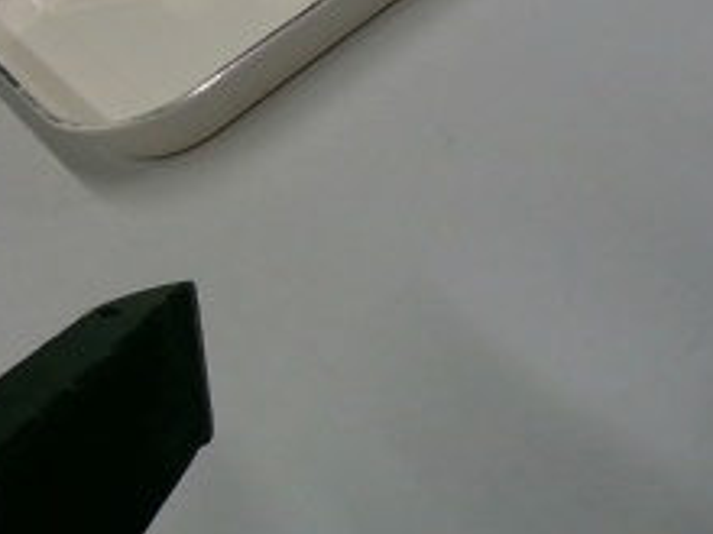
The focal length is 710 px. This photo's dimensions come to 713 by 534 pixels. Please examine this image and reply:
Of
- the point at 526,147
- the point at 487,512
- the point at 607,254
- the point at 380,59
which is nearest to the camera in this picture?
the point at 487,512

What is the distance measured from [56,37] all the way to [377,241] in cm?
15.3

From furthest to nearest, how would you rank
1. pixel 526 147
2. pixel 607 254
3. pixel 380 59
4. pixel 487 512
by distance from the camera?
pixel 380 59, pixel 526 147, pixel 607 254, pixel 487 512

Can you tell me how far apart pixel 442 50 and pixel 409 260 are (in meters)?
0.072

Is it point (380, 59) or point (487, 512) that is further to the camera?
point (380, 59)

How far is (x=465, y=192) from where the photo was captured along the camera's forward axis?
16.1 centimetres

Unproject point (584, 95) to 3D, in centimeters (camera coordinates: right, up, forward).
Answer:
(5.7, 4.3, 16.7)

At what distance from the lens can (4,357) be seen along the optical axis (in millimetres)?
174

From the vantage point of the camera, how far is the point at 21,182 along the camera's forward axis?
0.696 feet

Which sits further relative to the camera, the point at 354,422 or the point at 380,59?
the point at 380,59

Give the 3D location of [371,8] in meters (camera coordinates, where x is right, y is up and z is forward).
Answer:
(0.005, 0.075, 0.205)

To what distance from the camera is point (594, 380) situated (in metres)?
0.125

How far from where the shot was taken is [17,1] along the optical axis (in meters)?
0.273

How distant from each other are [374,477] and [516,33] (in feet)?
0.410

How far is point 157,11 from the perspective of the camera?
242 mm

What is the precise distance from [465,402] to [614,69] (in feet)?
0.314

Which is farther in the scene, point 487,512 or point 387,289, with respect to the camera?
point 387,289

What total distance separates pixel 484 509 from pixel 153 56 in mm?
172

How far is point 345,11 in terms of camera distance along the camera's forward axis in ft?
0.651

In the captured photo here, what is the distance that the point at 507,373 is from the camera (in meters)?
0.131

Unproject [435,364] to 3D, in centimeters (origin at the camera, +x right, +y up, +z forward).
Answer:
(1.6, -1.9, 13.8)

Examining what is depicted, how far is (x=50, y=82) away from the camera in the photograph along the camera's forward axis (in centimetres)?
23.5

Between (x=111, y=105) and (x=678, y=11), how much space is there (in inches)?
6.37
